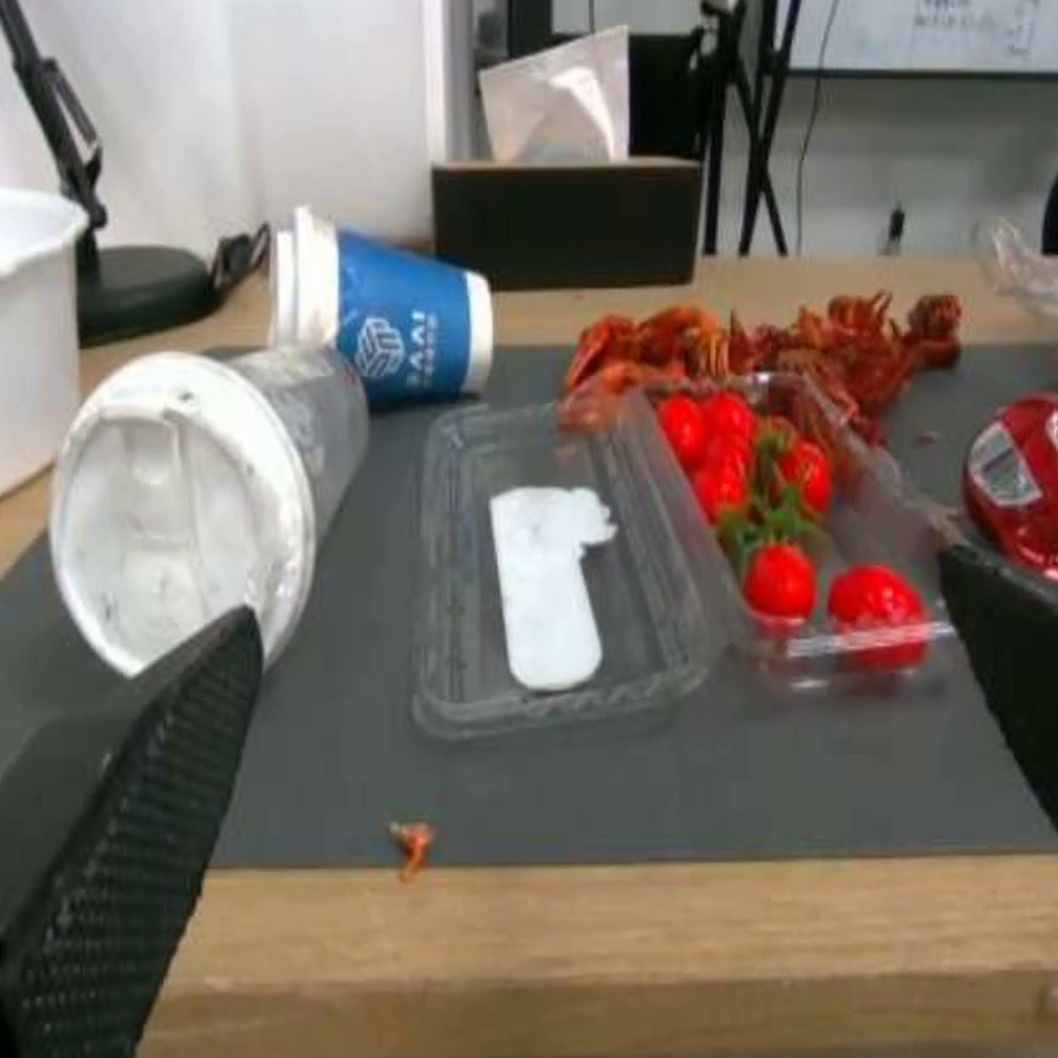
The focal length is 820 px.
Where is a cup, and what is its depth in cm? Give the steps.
Location: (407, 316)
Edge pixels: (272, 282), (490, 364)
Size in pixels = sqrt((490 - 272)^2 + (364 - 282)^2) = 233 px
True size: about 12.8 cm
Distance = focal length * true size / size in pixels = 820 * 12.8 / 233 = 45.0 cm
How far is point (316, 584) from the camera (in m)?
0.350
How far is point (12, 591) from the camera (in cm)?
34.7
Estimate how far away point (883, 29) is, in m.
2.308
